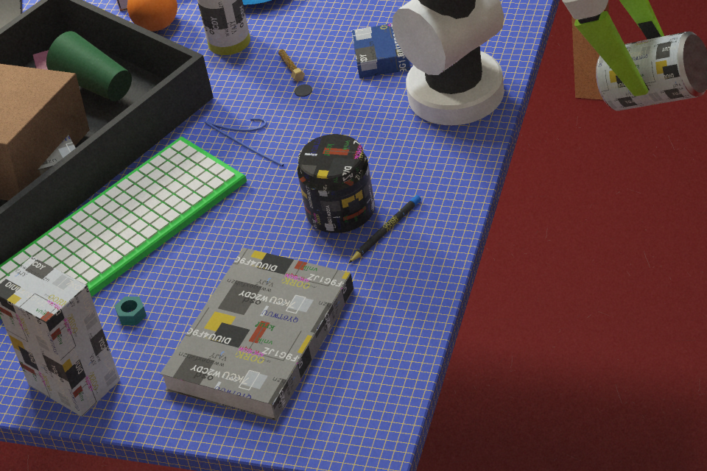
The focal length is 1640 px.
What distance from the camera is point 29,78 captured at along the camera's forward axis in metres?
2.190

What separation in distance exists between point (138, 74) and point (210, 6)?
147 millimetres

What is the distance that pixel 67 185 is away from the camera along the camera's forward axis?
2116mm

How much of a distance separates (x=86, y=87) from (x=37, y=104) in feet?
0.456

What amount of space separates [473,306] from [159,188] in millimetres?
1190

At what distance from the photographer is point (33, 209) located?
2085mm

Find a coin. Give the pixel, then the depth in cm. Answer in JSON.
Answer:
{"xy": [303, 90], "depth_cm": 225.7}

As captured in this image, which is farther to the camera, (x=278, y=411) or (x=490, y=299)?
(x=490, y=299)

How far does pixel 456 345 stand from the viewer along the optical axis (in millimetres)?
3128

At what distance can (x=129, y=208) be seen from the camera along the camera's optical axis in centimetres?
210.6

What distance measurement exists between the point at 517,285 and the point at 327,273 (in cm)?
130.9

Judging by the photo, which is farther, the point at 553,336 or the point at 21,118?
the point at 553,336

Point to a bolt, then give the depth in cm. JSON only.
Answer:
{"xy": [292, 66], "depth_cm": 228.2}

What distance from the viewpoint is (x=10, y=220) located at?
6.762 feet

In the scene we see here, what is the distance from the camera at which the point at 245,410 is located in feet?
6.102

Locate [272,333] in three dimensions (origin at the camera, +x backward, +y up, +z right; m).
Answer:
(-1.902, -0.113, -0.094)

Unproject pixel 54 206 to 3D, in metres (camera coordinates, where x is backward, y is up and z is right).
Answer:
(-2.112, 0.037, -0.386)

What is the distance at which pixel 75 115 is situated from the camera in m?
2.203

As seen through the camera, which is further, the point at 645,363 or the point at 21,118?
the point at 645,363
